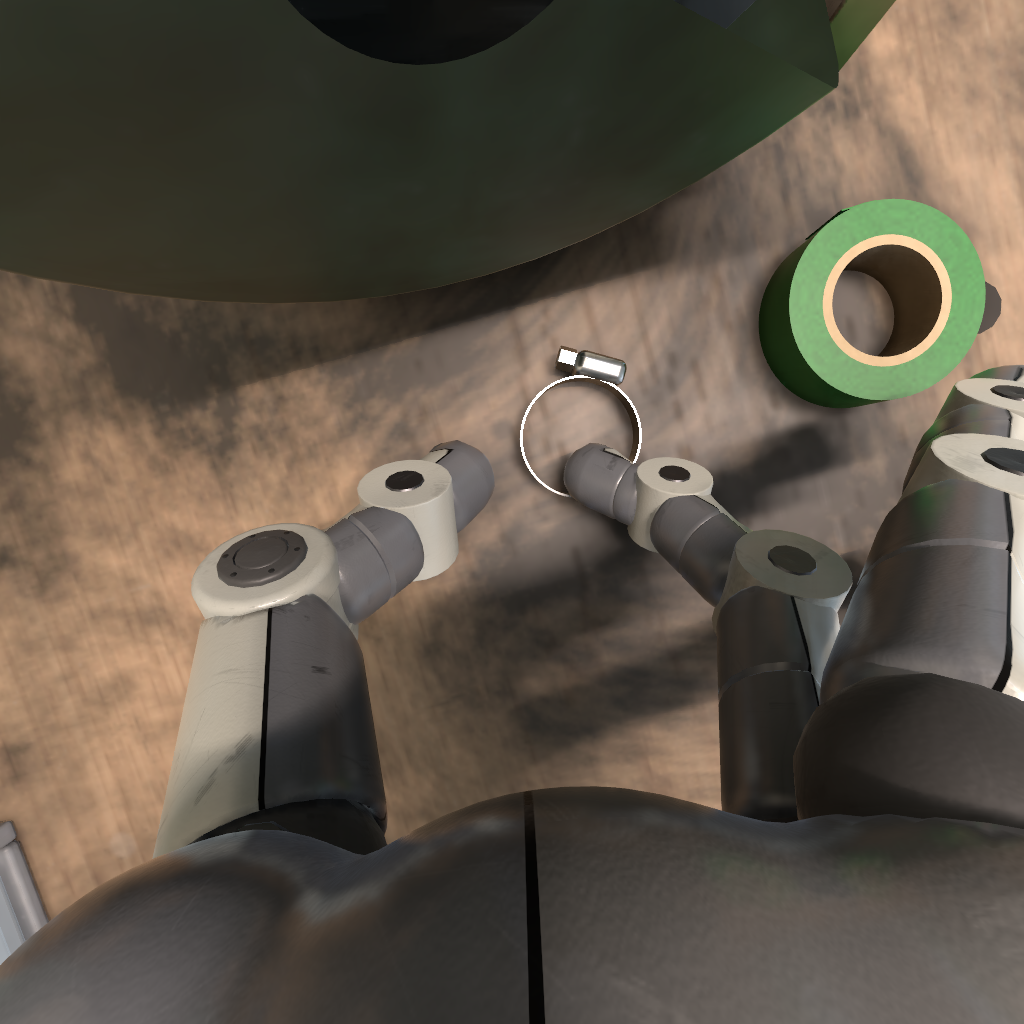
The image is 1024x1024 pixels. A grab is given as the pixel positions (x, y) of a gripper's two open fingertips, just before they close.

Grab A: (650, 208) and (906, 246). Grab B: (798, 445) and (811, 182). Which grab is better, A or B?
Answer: B

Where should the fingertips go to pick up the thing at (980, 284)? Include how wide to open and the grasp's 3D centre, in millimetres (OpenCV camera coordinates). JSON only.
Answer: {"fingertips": [[806, 199], [898, 427]], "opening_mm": 86, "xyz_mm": [119, -68, 164]}

